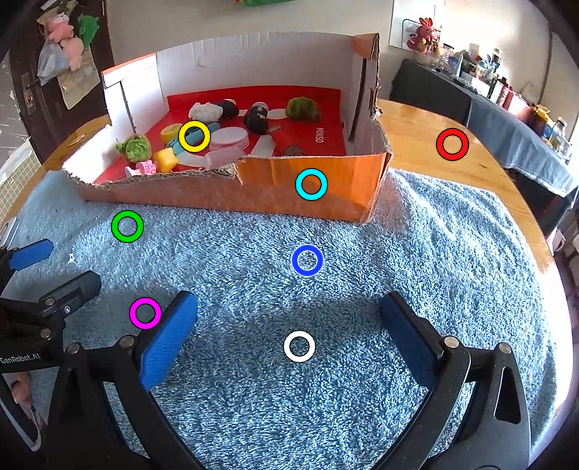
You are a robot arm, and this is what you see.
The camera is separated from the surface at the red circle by 9.7 inches.
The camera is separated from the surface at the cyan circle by 4.2 inches.
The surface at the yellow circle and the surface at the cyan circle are 6.2 inches apart.
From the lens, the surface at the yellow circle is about 7.7 inches away.
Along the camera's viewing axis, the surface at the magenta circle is 4.0 inches out.
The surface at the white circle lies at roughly 3.7 inches from the camera.
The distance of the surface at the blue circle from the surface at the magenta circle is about 3.9 inches.
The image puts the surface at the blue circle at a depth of 4.9 inches.
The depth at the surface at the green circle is 5.5 inches.
